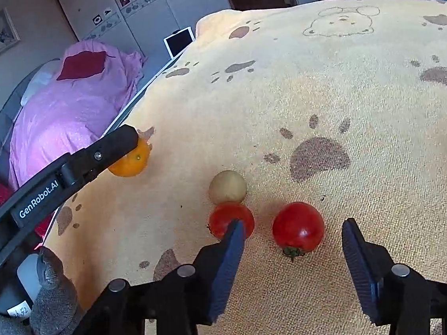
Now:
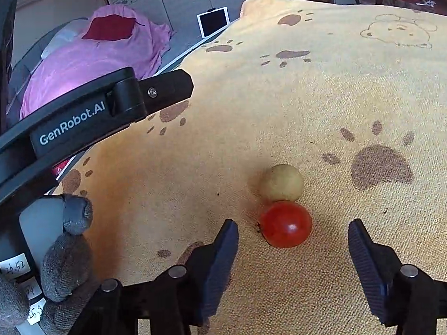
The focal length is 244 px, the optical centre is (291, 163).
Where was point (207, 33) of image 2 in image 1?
[173, 56]
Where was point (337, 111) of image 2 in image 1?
[276, 113]
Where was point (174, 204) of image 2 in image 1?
[148, 221]
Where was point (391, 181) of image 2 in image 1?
[328, 169]
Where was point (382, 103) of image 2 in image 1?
[318, 97]
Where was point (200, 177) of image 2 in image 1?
[166, 194]
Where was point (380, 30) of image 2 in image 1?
[322, 26]
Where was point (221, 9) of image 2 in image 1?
[186, 29]
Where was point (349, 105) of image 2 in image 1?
[287, 105]
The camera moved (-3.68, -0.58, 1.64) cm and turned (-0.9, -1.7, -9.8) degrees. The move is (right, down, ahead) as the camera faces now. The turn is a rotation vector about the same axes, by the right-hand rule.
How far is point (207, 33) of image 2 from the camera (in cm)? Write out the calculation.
In image 1: (173, 56)
Lens distortion: too large to triangulate
Depth ≈ 129.0 cm
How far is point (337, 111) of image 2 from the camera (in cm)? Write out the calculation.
In image 1: (276, 113)
Lens distortion: small
With the camera's turn undone = (276, 113) rotated by (0.9, 1.7, 9.8) degrees = (292, 108)
Shift in x = 292 − 337 = -45 px
Pixels from centre = 292 − 291 = 1 px
Depth = (focal length × move right − pixels from centre × move ahead) ÷ shift = (244 × (-3.68) − 1 × 1.64) ÷ (-45) = (-897.92 − 1.64) ÷ (-45) = -899.56 ÷ (-45) = 20.0 cm
